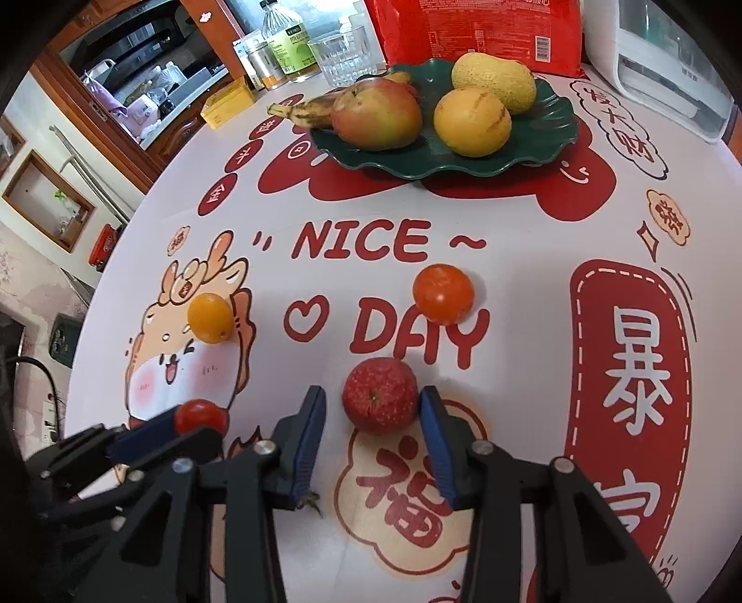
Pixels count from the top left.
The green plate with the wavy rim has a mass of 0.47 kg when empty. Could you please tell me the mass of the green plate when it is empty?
The empty green plate has a mass of 0.47 kg.
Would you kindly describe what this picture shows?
A black gripper reaches over a decorated table with small round fruits on it, and a green plate of larger fruit sits further back near a red package.
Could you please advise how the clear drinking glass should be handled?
Gently, keeping it upright.
Before I do anything, I need to know how wide the small speckled red apple at x=380, y=394 is.
3.1 cm.
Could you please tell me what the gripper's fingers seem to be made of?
They seem to be made of black plastic.
